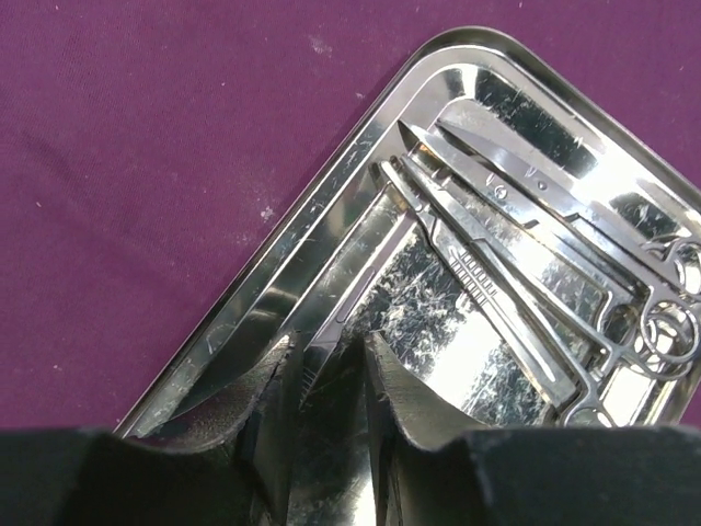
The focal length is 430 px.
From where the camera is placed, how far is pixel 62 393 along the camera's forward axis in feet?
0.448

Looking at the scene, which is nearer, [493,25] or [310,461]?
[310,461]

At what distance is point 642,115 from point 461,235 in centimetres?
10.3

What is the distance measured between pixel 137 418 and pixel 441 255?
119 mm

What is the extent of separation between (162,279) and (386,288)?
0.078 m

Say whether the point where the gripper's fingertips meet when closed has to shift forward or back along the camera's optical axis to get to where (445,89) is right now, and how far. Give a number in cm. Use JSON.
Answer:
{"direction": "forward", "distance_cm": 2.0}

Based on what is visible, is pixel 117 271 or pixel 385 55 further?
pixel 385 55

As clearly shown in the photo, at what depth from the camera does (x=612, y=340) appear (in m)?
0.169

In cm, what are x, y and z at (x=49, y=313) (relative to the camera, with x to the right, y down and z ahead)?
(-10.1, 1.5, 13.8)

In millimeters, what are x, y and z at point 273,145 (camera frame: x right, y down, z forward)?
(-31, -44, 156)

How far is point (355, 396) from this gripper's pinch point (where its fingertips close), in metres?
0.023

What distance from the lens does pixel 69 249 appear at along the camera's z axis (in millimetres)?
141

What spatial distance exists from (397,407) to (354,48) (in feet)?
0.455

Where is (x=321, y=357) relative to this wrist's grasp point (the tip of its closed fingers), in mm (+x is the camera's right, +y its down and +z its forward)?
(-5, 8, 3)

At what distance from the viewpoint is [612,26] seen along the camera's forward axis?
18.6 cm

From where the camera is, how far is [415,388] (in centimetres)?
9.3

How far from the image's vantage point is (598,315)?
0.170 m

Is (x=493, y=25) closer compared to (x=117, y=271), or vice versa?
(x=117, y=271)

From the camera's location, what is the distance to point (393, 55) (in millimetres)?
167

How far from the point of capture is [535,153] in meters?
0.173

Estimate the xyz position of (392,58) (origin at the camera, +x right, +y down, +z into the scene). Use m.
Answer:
(0.014, -0.082, 0.167)

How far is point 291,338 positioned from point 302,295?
21mm

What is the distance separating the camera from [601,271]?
6.75 inches

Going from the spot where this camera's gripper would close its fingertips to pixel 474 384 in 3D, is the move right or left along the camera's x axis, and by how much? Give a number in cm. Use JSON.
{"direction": "right", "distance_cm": 5.2}

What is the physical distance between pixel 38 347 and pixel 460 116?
17.1cm
